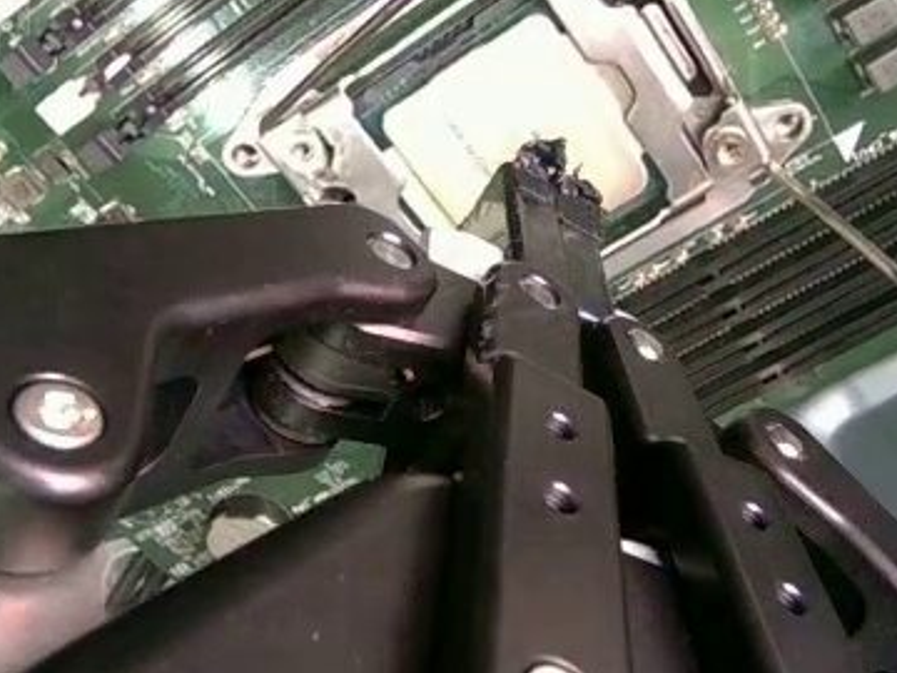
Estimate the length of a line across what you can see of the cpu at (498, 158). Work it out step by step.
Actual size ≈ 4.1 cm
Edges: (431, 198), (611, 91)
Size in pixels = √((611 − 431)² + (198 − 91)²) = 209 px
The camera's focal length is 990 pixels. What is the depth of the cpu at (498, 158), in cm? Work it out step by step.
Distance from the camera = focal length × actual size / size in pixels = 990 × 4.1 / 209 = 19.4 cm
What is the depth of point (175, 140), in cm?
20.1
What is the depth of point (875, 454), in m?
0.212
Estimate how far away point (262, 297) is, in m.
0.095
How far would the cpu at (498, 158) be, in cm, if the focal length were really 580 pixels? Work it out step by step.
Distance from the camera = focal length × actual size / size in pixels = 580 × 4.1 / 209 = 11.4 cm
